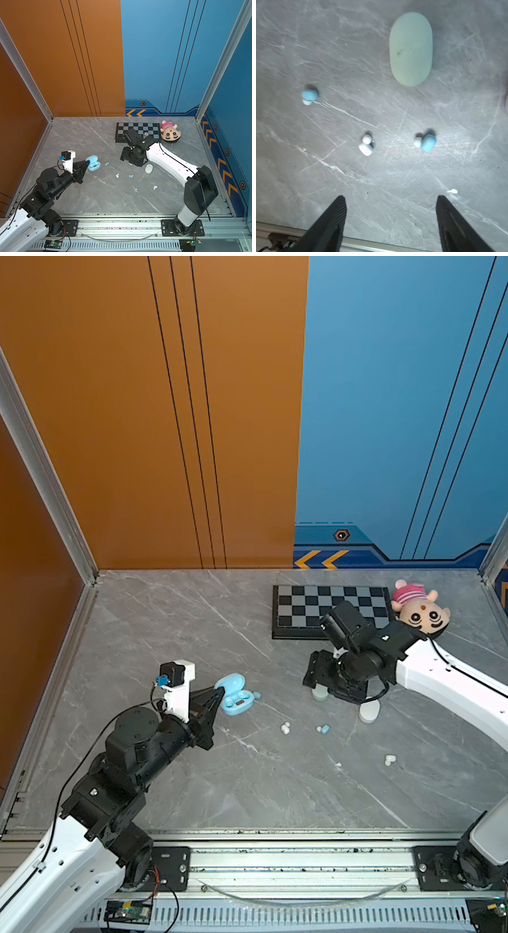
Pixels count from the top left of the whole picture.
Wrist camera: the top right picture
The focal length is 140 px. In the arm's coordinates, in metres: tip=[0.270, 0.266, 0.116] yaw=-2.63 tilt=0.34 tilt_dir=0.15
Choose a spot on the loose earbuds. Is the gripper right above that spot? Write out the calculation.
Loose earbuds: at (428, 143)
Where the gripper would land: (413, 136)
Gap right in the picture ≈ 0.020 m
Gap up in the picture ≈ 0.000 m
Picture right, in the arm's axes = (cos(yaw), sin(yaw)) = (cos(-2.63), sin(-2.63)) = (-0.872, -0.490)
Picture up, in the arm's axes = (-sin(yaw), cos(yaw)) = (0.490, -0.872)
Move = gap right * picture right + gap up * picture up = 0.020 * (-0.872, -0.490) + 0.000 * (0.490, -0.872) = (-0.017, -0.010) m
New position = tip + move = (0.270, 0.266) + (-0.017, -0.010) = (0.253, 0.256) m
Distance to move = sqrt((-0.017)^2 + (-0.010)^2) = 0.01972 m
Lined up (within 0.02 m)? 0.01972 < 0.02, so yes
